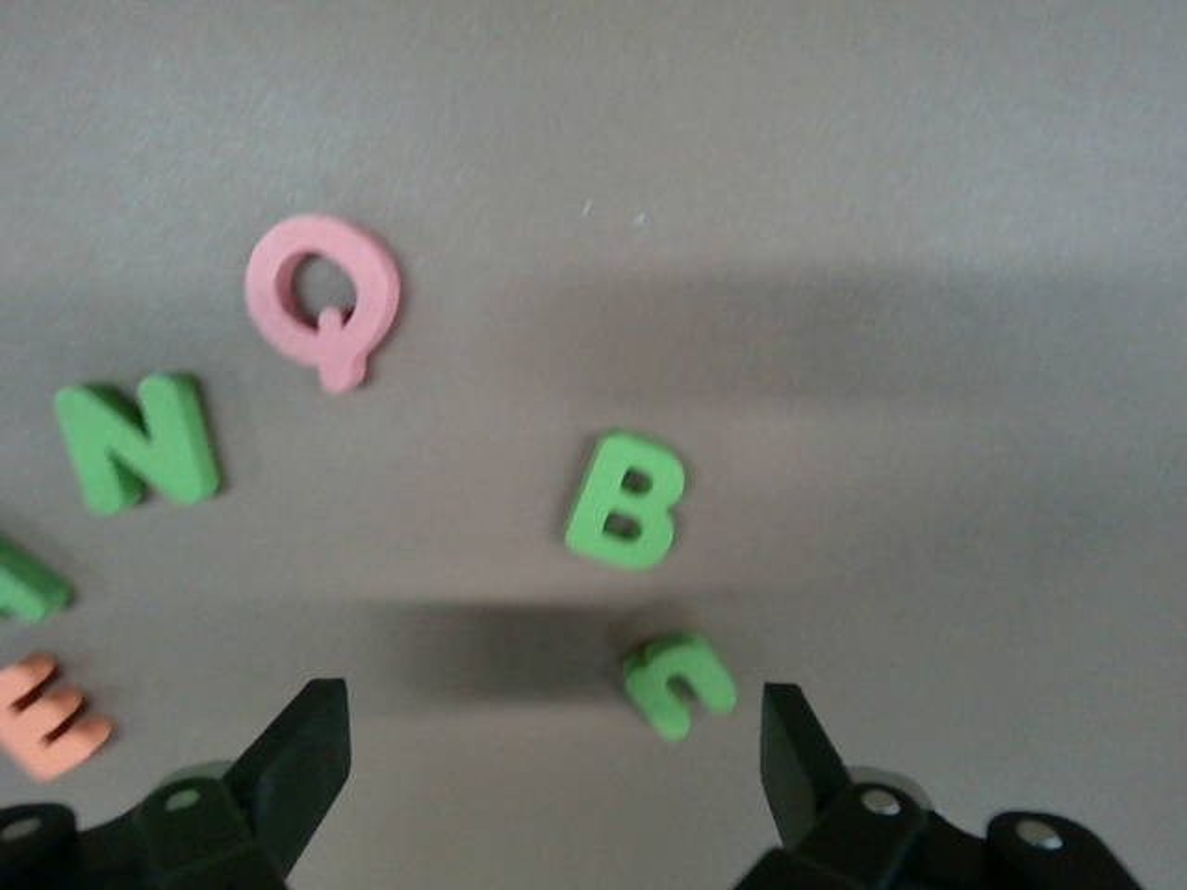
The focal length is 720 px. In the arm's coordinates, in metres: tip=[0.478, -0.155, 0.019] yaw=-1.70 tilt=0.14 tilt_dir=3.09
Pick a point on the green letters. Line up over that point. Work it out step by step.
Green letters: at (627, 499)
Where the gripper would land: (559, 657)
Offset right in the image ≈ 0.019 m
Offset up in the image ≈ 0.047 m
Image right, in the arm's axes = (cos(yaw), sin(yaw)) = (cos(-1.70), sin(-1.70)) = (-0.129, -0.992)
Image up, in the arm's axes = (-sin(yaw), cos(yaw)) = (0.992, -0.129)
Move = offset right × image right + offset up × image up = 0.019 × (-0.129, -0.992) + 0.047 × (0.992, -0.129) = (0.044, -0.025) m
Target = tip + move = (0.478, -0.155) + (0.044, -0.025) = (0.522, -0.180) m
Distance to move = √(0.044² + (-0.025)²) = 0.051 m
Lined up to begin with (within 0.02 m)? 0.051 ≥ 0.02, so no
